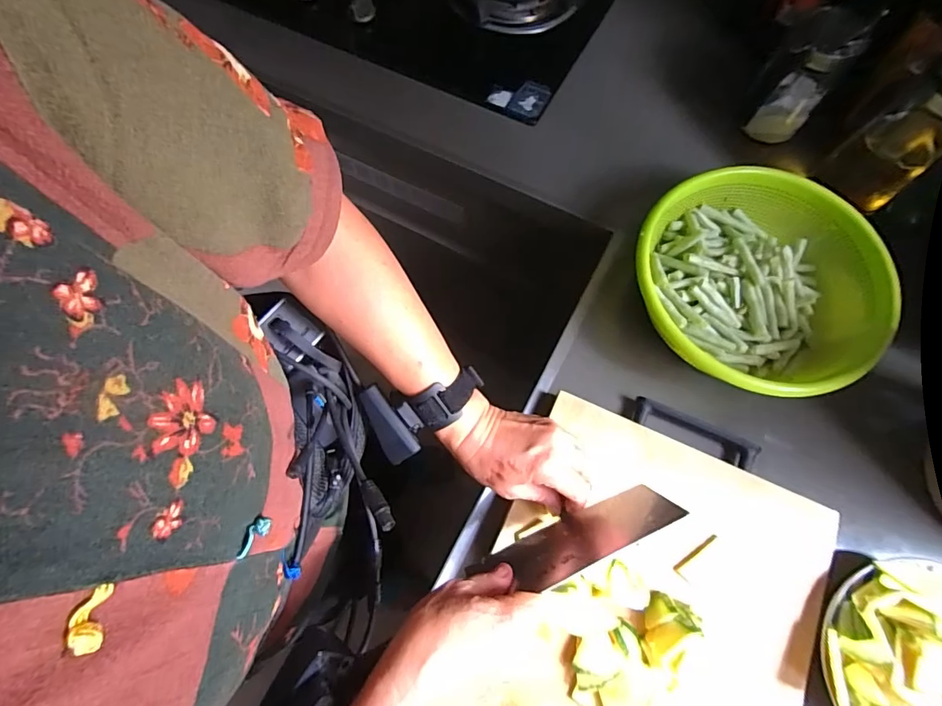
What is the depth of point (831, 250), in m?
0.44
